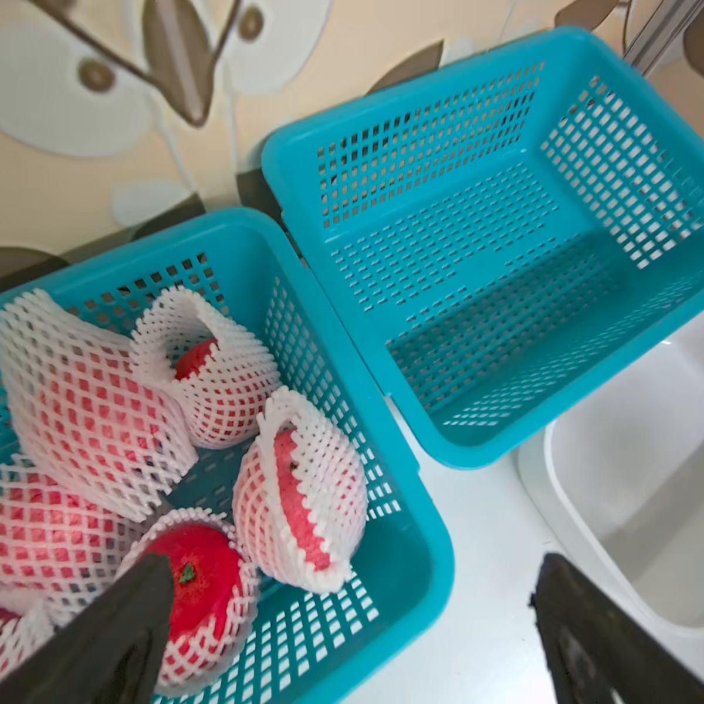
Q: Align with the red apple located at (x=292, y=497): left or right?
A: Left
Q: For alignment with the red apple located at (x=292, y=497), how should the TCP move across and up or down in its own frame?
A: Left 3.1 cm, down 6.0 cm
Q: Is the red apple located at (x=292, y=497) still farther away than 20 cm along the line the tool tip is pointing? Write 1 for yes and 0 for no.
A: 0
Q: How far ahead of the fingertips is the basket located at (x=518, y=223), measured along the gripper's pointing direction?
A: 37.0 cm
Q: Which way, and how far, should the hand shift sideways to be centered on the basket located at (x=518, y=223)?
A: Right 17.6 cm
